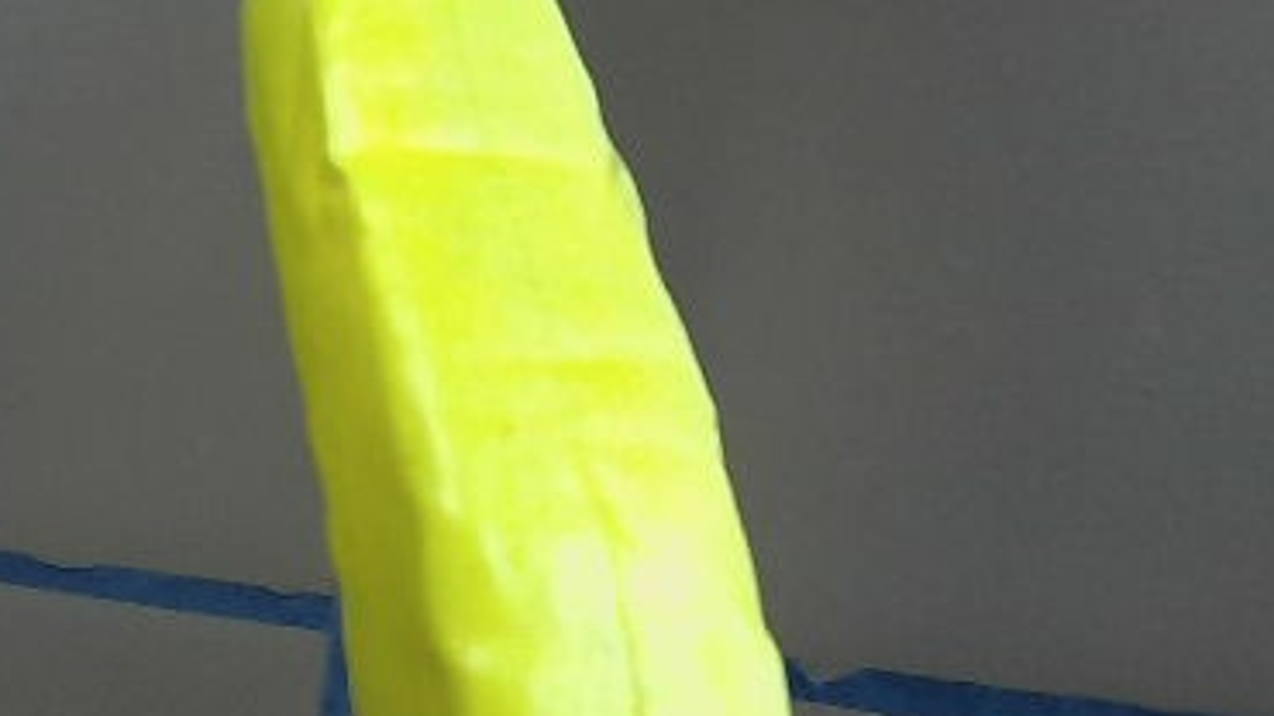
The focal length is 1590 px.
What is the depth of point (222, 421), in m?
0.470
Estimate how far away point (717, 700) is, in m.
0.130
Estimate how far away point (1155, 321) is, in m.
0.372
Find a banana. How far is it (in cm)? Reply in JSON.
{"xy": [569, 690], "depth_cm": 12.6}
